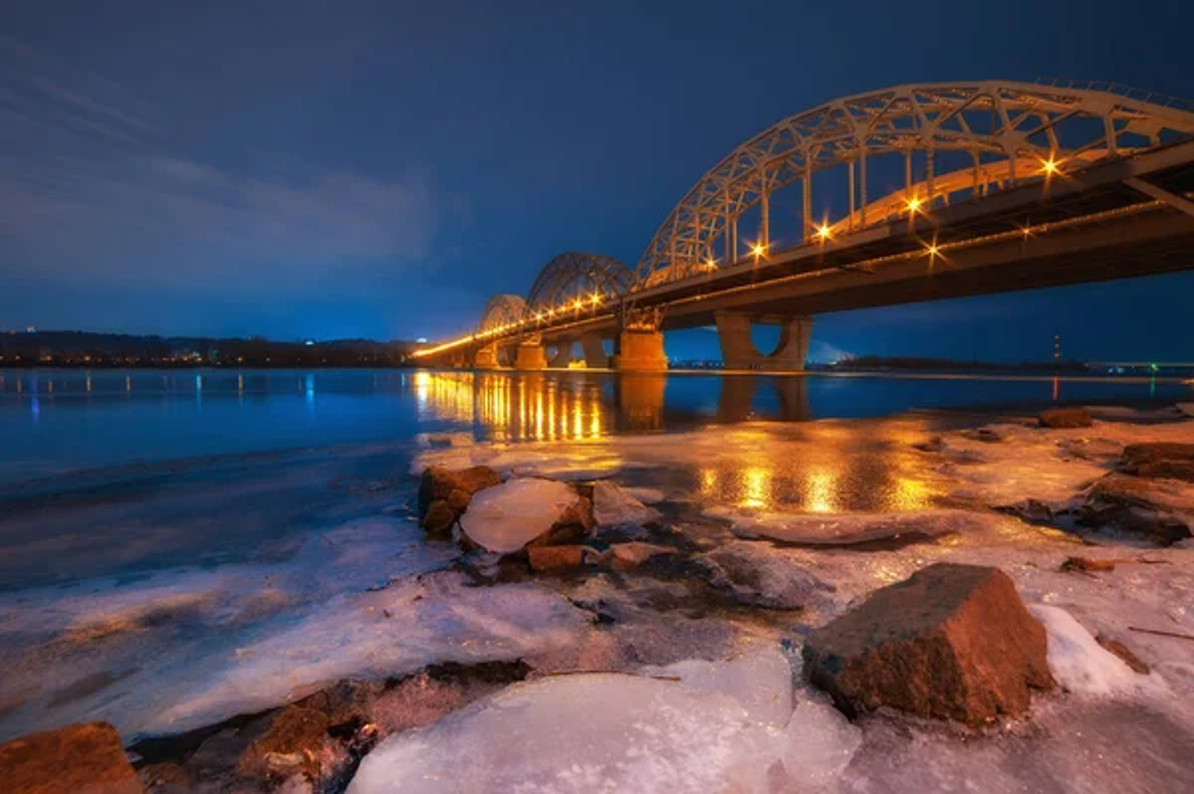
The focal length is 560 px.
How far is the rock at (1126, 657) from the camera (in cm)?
341.4
